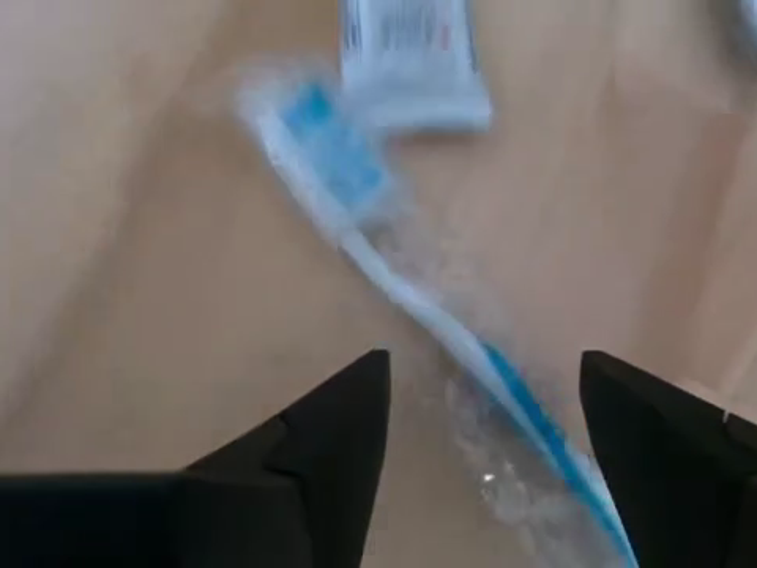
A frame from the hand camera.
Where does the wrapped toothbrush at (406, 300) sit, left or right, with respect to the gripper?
left

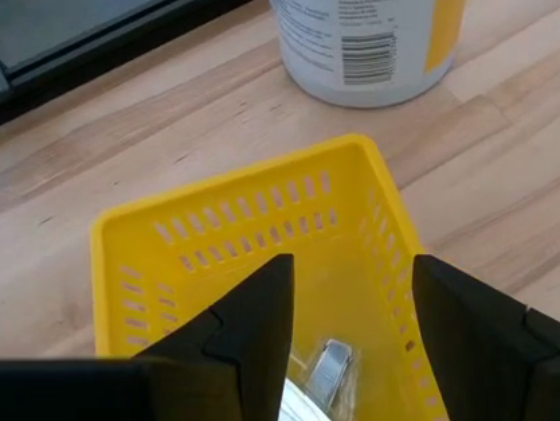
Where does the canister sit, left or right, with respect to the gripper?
right

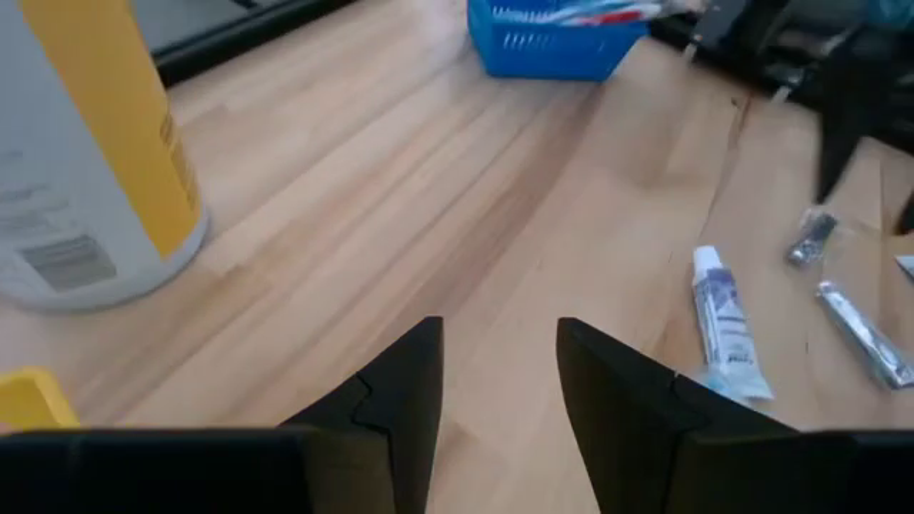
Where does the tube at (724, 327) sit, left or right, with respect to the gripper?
right

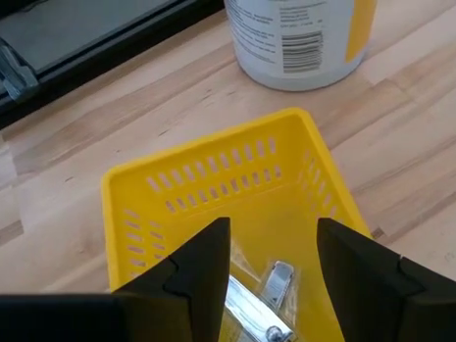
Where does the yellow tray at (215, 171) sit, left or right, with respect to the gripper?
left

